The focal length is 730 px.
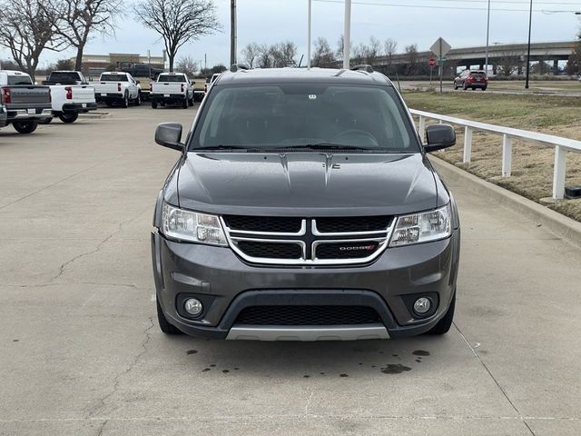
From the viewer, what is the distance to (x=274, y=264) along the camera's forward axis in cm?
392

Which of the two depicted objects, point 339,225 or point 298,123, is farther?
point 298,123

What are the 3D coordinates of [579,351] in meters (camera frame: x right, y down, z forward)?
(1.83, 0.84, 4.62)

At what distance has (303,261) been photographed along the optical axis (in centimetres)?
392

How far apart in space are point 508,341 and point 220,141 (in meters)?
2.42

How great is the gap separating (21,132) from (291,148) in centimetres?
1949

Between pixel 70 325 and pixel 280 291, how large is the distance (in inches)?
74.9

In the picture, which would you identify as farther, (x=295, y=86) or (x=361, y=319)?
(x=295, y=86)

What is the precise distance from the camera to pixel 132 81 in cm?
4056

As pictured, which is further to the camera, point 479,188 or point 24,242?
point 479,188

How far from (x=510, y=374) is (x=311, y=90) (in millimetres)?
2649

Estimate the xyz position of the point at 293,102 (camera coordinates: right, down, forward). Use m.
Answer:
(0.02, -0.89, 5.59)

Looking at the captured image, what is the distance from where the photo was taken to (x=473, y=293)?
19.2 ft

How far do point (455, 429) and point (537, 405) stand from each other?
0.57 metres

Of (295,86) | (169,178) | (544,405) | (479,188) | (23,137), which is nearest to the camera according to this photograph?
(544,405)

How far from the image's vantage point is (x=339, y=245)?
13.0ft

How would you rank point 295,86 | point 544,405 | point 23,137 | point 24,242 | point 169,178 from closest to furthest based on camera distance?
point 544,405
point 169,178
point 295,86
point 24,242
point 23,137

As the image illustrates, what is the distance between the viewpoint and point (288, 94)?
5.66 metres

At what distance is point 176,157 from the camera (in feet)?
52.3

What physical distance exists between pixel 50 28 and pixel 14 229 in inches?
1443

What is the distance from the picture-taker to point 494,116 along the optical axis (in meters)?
20.7

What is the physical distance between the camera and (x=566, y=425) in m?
3.60

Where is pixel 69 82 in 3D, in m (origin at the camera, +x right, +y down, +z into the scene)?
(-10.31, -6.33, 34.06)
